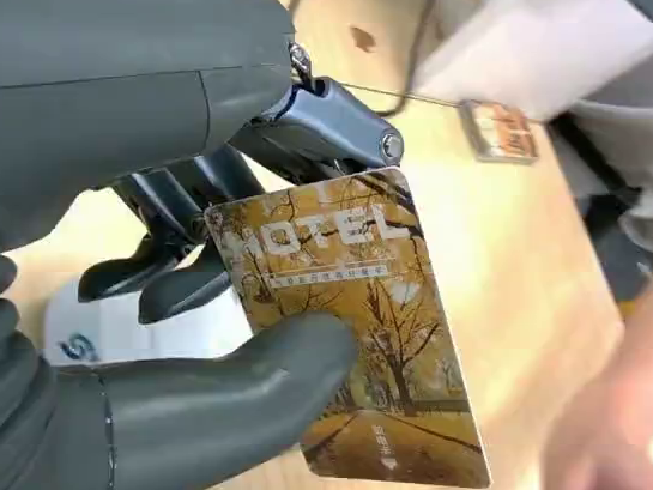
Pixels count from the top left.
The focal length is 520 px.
Q1. Which is closer to where the photo was taken from, the point at (598, 225) or the point at (436, 227)? Answer in JSON.
A1. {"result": "point at (436, 227)"}

Q2. Can you tell how far the point at (483, 410) is from the camera, in metres? Answer in JSON.
A2. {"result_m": 0.344}

Q3. Distance between the point at (436, 227) and the point at (483, 410) please
Report lengths in metres. Answer in JSON.
A3. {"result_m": 0.137}

Q4. Guess how far the point at (428, 192) is from the lens. Report lengths in metres. Answer in JSON.
A4. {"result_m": 0.402}

Q5. What's the camera's distance to the point at (466, 327), in metres? Answer in JSON.
A5. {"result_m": 0.364}

